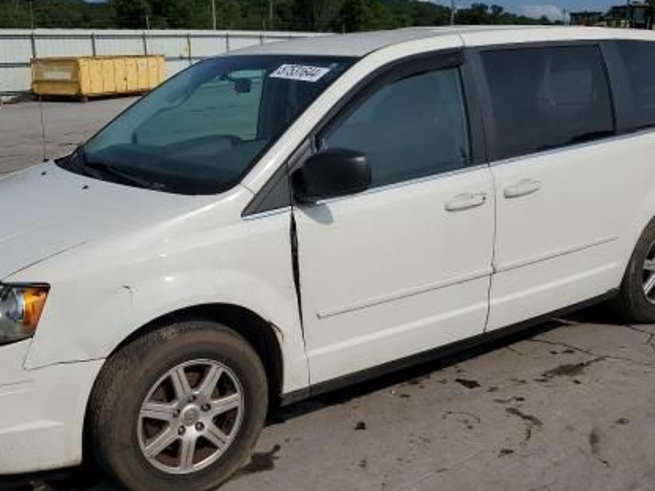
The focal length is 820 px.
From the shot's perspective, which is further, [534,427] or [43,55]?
[43,55]

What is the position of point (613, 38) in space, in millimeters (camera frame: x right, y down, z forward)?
(1596, -1157, 4712)

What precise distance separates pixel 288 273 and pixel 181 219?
0.50 metres

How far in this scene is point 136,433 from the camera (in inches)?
118

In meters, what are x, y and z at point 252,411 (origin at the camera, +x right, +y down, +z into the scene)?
(-0.30, 0.67, 3.30)

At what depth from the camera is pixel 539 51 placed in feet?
14.2

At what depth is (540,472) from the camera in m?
3.41

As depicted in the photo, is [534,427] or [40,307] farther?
[534,427]

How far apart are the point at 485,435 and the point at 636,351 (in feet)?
4.81

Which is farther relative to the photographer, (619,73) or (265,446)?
(619,73)

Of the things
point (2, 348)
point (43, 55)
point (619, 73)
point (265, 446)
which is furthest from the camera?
point (43, 55)

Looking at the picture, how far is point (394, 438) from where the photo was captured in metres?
3.69

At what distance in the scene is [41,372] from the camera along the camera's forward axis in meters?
2.81

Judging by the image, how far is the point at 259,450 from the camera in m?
3.59

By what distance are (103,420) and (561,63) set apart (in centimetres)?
300

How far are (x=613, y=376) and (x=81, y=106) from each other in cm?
2432

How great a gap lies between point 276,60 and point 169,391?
1786 millimetres

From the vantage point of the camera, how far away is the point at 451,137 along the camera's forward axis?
3877 mm

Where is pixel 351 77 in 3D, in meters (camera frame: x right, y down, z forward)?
(0.10, -0.72, 3.56)

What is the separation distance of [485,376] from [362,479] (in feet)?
4.13

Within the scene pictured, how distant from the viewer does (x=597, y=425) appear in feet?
12.6

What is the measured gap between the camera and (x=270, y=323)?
3.28 metres

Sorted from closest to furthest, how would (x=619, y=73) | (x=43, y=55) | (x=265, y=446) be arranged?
(x=265, y=446) → (x=619, y=73) → (x=43, y=55)
